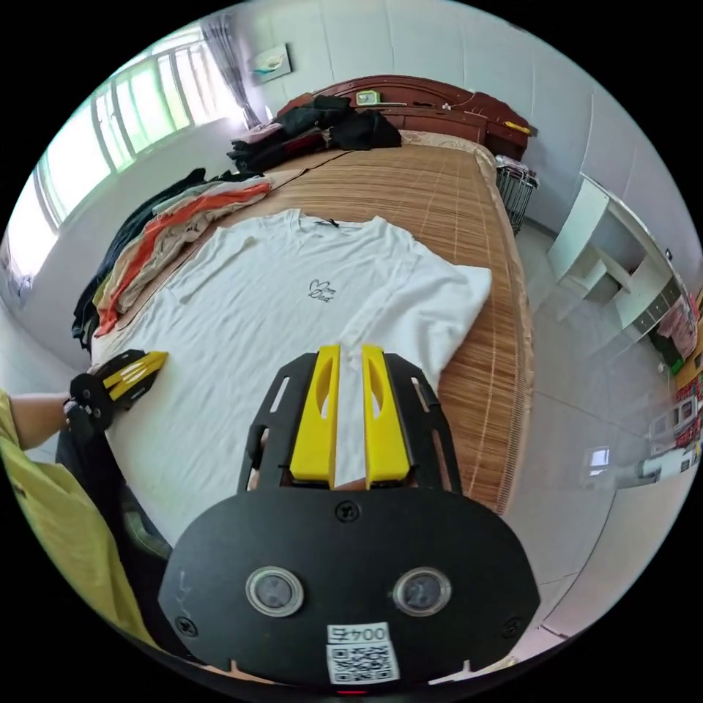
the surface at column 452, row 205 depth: 40 cm
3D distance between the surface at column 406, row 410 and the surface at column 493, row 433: 17 cm
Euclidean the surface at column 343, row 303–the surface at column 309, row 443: 23 cm
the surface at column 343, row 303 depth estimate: 28 cm
